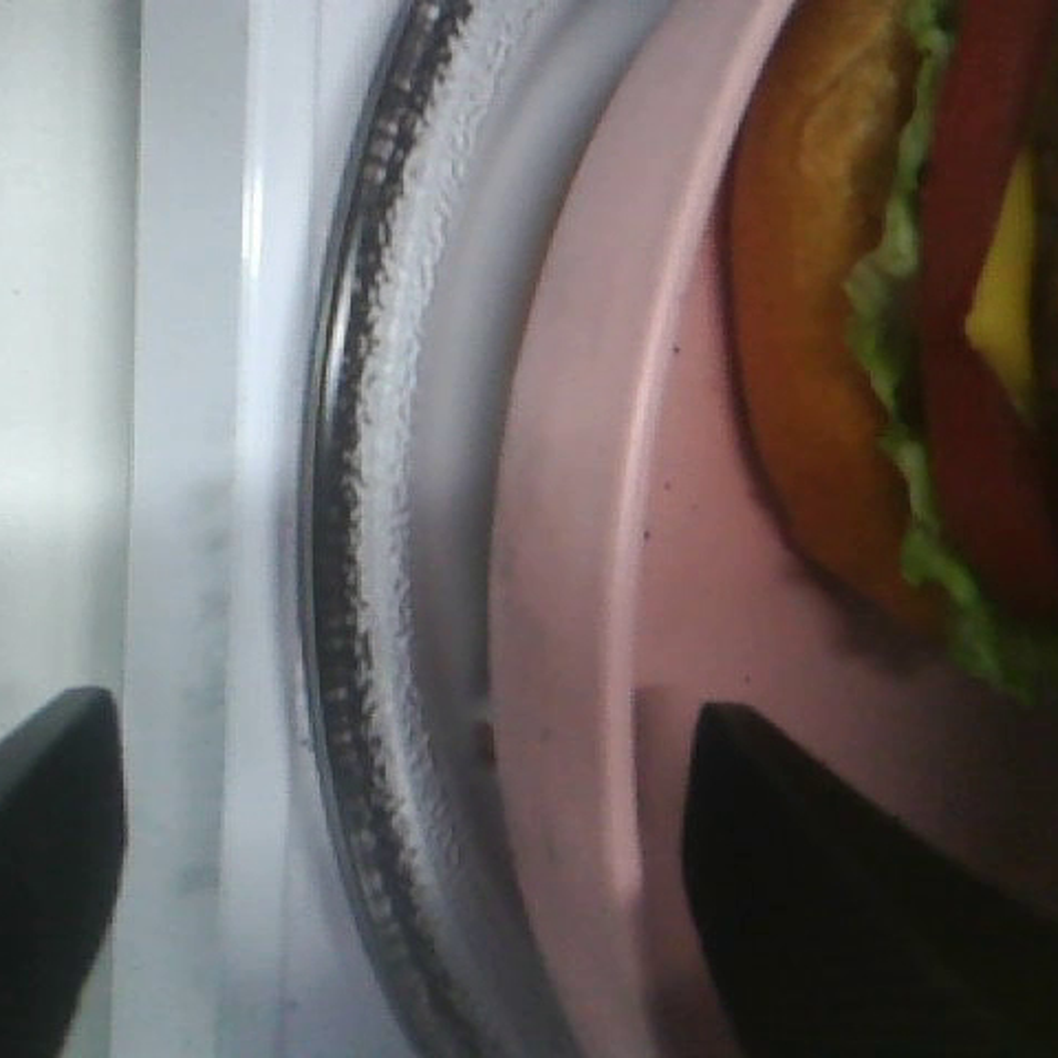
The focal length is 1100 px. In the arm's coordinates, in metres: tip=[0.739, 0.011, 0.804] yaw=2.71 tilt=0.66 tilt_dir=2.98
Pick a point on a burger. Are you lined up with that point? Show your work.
Burger: pixel (924, 243)
Going straight down, the gripper lands at: (420, 774)
Error right in the image ≈ 0.048 m
Error up in the image ≈ 0.058 m
Image right, in the arm's axes = (cos(yaw), sin(yaw)) = (cos(2.71), sin(2.71)) = (-0.908, 0.418)
Image up, in the arm's axes = (-sin(yaw), cos(yaw)) = (-0.418, -0.908)
Move = error right · image right + error up · image up = 0.048 · (-0.908, 0.418) + 0.058 · (-0.418, -0.908) = (-0.068, -0.033) m
Target = tip + move = (0.739, 0.011) + (-0.068, -0.033) = (0.671, -0.022) m
Distance to move = √((-0.068)² + (-0.033)²) = 0.076 m
Lined up (within 0.02 m)? 0.076 ≥ 0.02, so no
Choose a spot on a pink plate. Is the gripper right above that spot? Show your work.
Pink plate: pixel (640, 472)
Going straight down, the gripper lands at: (420, 774)
Error right in the image ≈ 0.004 m
Error up in the image ≈ 0.037 m
Image right, in the arm's axes = (cos(yaw), sin(yaw)) = (cos(2.71), sin(2.71)) = (-0.908, 0.418)
Image up, in the arm's axes = (-sin(yaw), cos(yaw)) = (-0.418, -0.908)
Move = error right · image right + error up · image up = 0.004 · (-0.908, 0.418) + 0.037 · (-0.418, -0.908) = (-0.019, -0.032) m
Target = tip + move = (0.739, 0.011) + (-0.019, -0.032) = (0.720, -0.021) m
Distance to move = √((-0.019)² + (-0.032)²) = 0.037 m
Lined up (within 0.02 m)? 0.037 ≥ 0.02, so no
